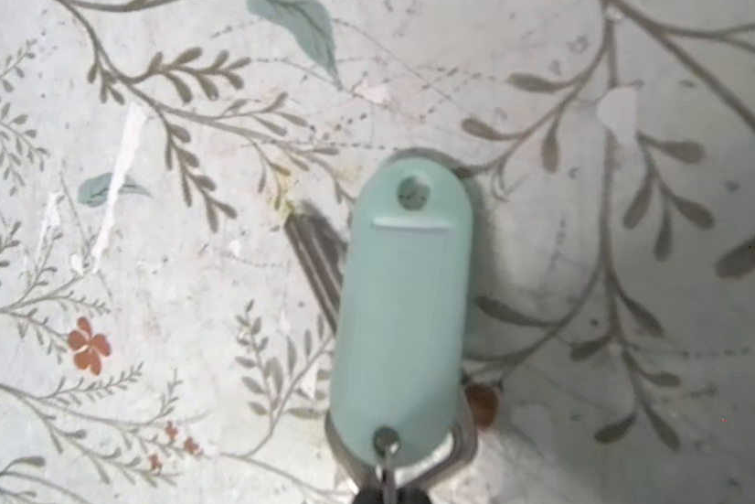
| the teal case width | 2.2 cm |
